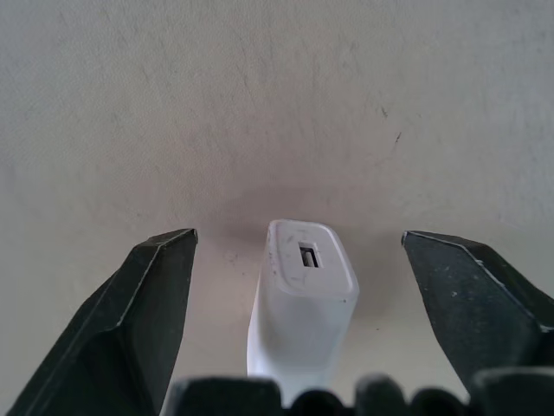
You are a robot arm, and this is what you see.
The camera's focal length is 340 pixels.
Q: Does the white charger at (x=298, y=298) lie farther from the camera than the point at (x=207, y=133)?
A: Nope
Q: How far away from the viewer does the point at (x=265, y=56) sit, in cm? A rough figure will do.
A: I'd estimate 9 centimeters.
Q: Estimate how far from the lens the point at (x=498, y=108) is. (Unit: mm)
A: Estimated at 103 millimeters.
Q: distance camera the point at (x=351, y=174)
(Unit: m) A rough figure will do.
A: I'd estimate 0.11 meters.
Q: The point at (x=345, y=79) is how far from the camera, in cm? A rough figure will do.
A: About 10 centimeters.
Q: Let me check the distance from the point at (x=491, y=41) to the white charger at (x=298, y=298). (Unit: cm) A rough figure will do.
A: Just about 9 centimeters.
